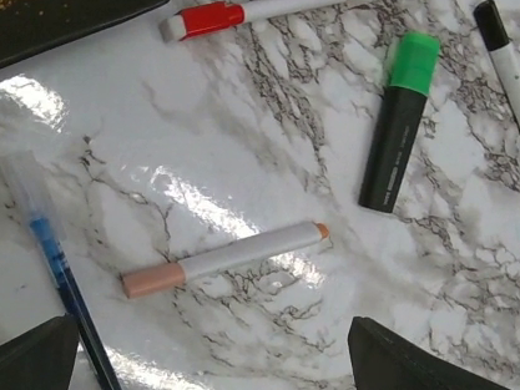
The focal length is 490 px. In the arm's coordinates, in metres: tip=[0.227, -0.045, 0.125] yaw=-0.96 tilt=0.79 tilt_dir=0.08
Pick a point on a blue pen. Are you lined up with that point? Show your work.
Blue pen: pixel (20, 168)
Where the gripper would land if it went straight down: (118, 263)
Error right in the image ≈ -0.042 m
Error up in the image ≈ 0.048 m
Image right, in the arm's axes = (cos(yaw), sin(yaw)) = (cos(-0.96), sin(-0.96)) = (0.574, -0.819)
Image up, in the arm's axes = (-sin(yaw), cos(yaw)) = (0.819, 0.574)
Move = error right · image right + error up · image up = -0.042 · (0.574, -0.819) + 0.048 · (0.819, 0.574) = (0.015, 0.062) m
New position = tip + move = (0.227, -0.045) + (0.015, 0.062) = (0.242, 0.017) m
Length of the move = √(0.015² + 0.062²) = 0.064 m
Lined up (within 0.02 m)? 0.064 ≥ 0.02, so no
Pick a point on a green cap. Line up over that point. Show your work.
Green cap: pixel (419, 50)
Where the gripper would land if it went straight down: (118, 263)
Error right in the image ≈ 0.178 m
Error up in the image ≈ 0.115 m
Image right, in the arm's axes = (cos(yaw), sin(yaw)) = (cos(-0.96), sin(-0.96)) = (0.574, -0.819)
Image up, in the arm's axes = (-sin(yaw), cos(yaw)) = (0.819, 0.574)
Move = error right · image right + error up · image up = 0.178 · (0.574, -0.819) + 0.115 · (0.819, 0.574) = (0.196, -0.080) m
New position = tip + move = (0.227, -0.045) + (0.196, -0.080) = (0.423, -0.125) m
Length of the move = √(0.196² + (-0.080)²) = 0.212 m
Lined up before the move (within 0.02 m)? 0.212 ≥ 0.02, so no
